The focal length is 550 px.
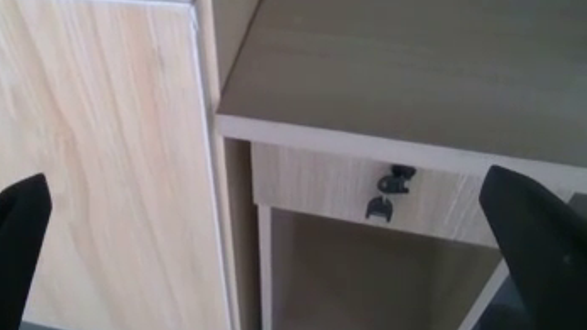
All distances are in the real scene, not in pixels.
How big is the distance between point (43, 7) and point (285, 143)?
0.234 m

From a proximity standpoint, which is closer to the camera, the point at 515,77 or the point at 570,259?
the point at 570,259

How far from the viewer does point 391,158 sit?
0.489 meters

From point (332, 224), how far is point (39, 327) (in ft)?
2.148

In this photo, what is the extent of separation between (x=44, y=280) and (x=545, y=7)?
2.502 ft

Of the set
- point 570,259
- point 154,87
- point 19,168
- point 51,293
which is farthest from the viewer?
point 51,293

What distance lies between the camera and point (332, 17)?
0.588 meters

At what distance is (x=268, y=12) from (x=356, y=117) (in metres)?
0.174

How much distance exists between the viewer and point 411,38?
56.7 cm

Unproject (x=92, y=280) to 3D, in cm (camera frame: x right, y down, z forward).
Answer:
(-30.6, 17.5, 78.9)

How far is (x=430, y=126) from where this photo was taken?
1.602 ft

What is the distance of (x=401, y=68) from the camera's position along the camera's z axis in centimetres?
53.8

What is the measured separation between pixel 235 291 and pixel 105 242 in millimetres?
190

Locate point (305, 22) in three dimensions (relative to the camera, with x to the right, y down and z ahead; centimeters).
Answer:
(0.9, -14.3, 58.1)

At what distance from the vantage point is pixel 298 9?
0.597 meters

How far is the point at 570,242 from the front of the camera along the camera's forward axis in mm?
106

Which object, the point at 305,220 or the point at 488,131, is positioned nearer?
the point at 488,131

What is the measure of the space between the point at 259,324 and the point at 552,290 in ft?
2.975

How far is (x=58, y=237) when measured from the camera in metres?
0.709

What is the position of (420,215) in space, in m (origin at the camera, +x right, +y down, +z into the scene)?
(0.121, 0.051, 0.556)

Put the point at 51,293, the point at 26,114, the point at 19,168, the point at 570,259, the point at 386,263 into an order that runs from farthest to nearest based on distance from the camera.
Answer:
the point at 386,263 → the point at 51,293 → the point at 19,168 → the point at 26,114 → the point at 570,259

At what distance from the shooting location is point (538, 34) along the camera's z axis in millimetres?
575

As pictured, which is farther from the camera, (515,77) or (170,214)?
(170,214)
